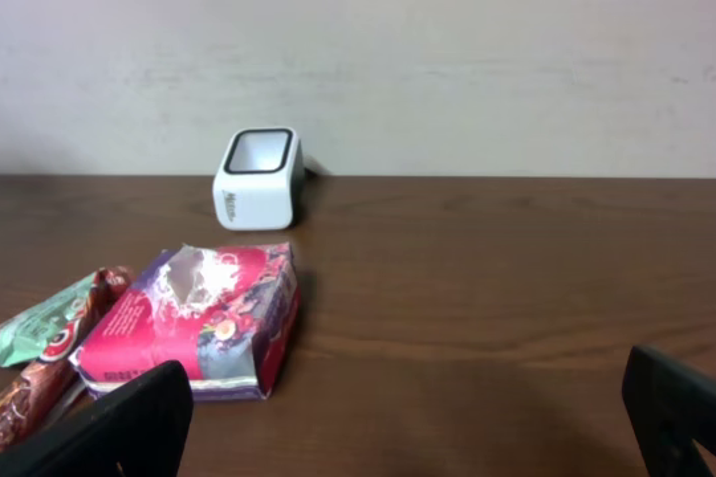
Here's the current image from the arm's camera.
Prompt: what's the side-to-side gap from the fingers to the red wrapper seen at <17, 411>
Response: left by 236 mm

Prompt: how far do I still have to push forward to be even with the red wrapper seen at <17, 411>
Response: 122 mm

Prompt: Along the gripper frame's vertical axis, how far is the red wrapper seen at <17, 411> from where the gripper points?
Response: down by 137 mm

